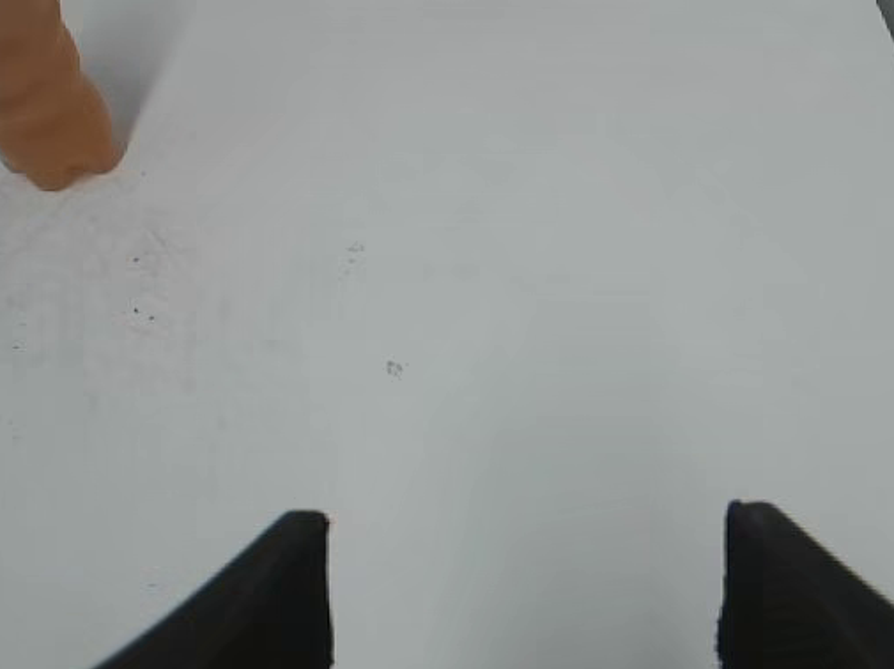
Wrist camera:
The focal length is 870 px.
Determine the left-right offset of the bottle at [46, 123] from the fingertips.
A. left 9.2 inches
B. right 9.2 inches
A
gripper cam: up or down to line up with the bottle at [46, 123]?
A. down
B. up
B
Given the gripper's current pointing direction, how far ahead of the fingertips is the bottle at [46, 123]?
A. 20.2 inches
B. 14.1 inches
B
